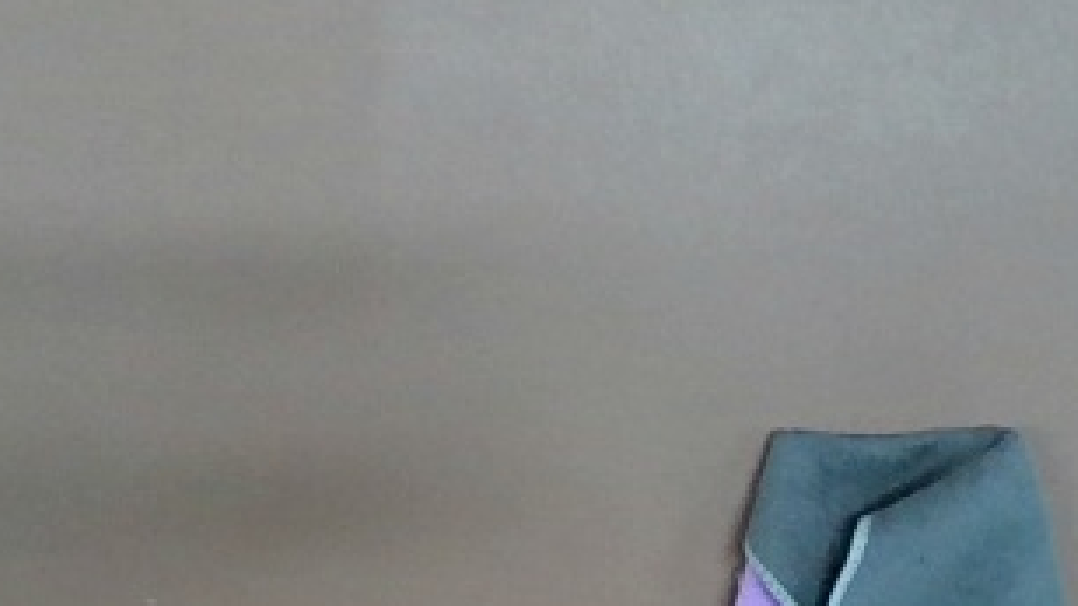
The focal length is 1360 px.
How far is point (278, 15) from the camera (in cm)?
54.9
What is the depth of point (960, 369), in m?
0.580
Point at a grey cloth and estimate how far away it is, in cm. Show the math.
Position in the image: (904, 548)
Edge pixels: (758, 574), (1058, 568)
Apparent size = √((1058 − 758)² + (574 − 568)²) = 300 px
Actual size ≈ 13.1 cm
Depth = focal length × actual size / apparent size = 1360 × 13.1 / 300 = 59.4 cm
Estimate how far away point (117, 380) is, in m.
0.574
